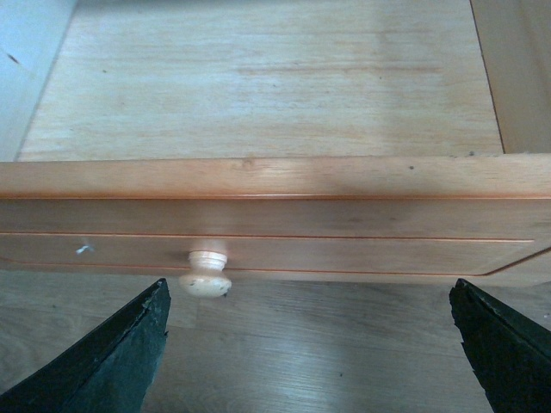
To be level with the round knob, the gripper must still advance 4.4 centimeters.
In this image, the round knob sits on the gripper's left.
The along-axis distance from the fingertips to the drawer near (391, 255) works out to 4.7 centimeters.
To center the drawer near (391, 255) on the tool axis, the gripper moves 4.3 centimeters to the right and 2.5 centimeters down.
